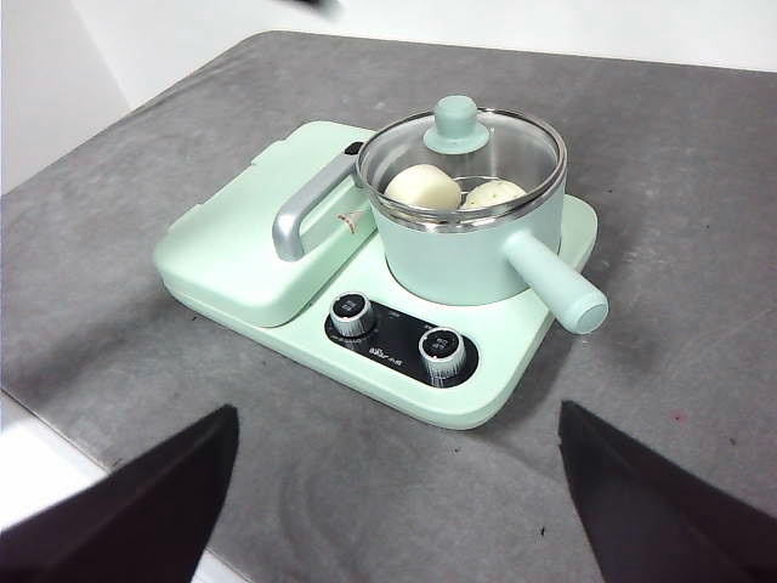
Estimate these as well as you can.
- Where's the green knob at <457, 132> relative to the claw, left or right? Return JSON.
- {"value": "right"}
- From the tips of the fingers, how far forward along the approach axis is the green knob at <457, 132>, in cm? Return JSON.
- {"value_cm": 31.2}
